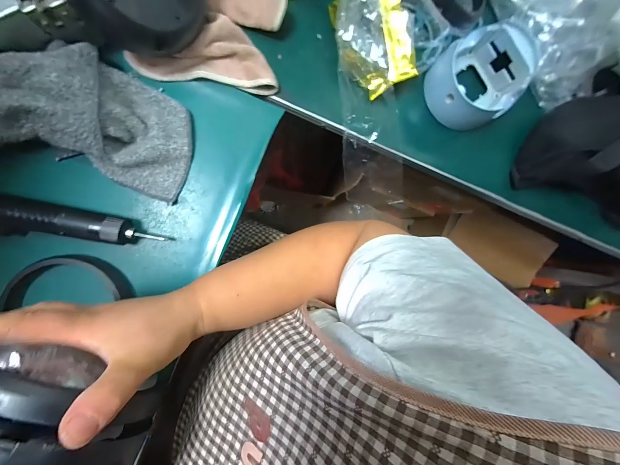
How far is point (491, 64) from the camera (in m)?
0.323
